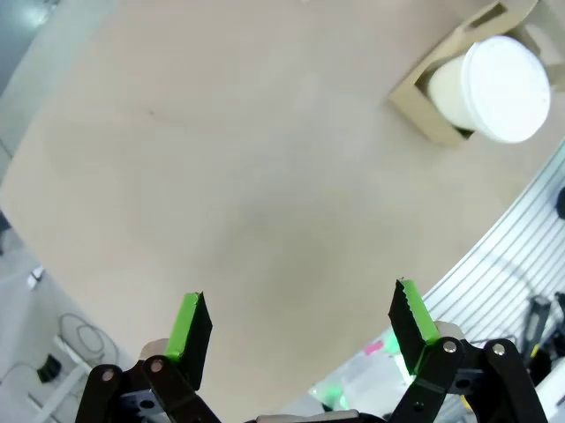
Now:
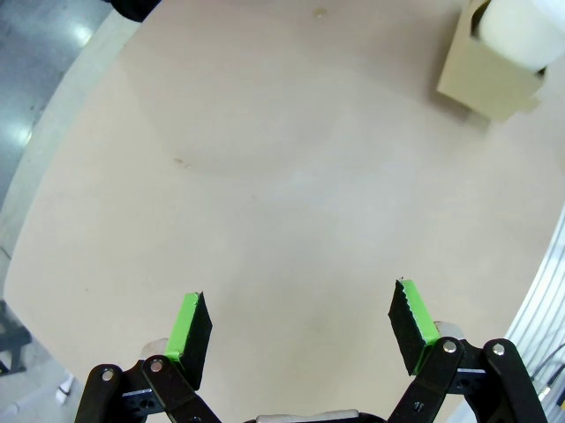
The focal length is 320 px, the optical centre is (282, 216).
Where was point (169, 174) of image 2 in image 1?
[143, 129]
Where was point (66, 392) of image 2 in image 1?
[37, 278]
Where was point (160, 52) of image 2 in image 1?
[153, 14]
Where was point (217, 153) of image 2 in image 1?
[184, 119]
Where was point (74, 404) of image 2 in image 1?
[43, 290]
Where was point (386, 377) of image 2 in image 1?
[283, 325]
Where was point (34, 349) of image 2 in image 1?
[13, 236]
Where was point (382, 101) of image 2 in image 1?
[335, 102]
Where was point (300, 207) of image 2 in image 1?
[241, 178]
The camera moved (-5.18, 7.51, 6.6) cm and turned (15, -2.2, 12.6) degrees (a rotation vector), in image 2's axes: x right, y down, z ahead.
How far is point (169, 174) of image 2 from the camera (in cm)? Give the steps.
Same point in image 1: (143, 129)
Lens distortion: too large to triangulate
Estimated depth ≈ 33.8 cm
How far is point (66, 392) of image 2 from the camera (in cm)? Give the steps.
Same point in image 1: (37, 278)
Lens distortion: too large to triangulate
Estimated depth ≈ 125.8 cm
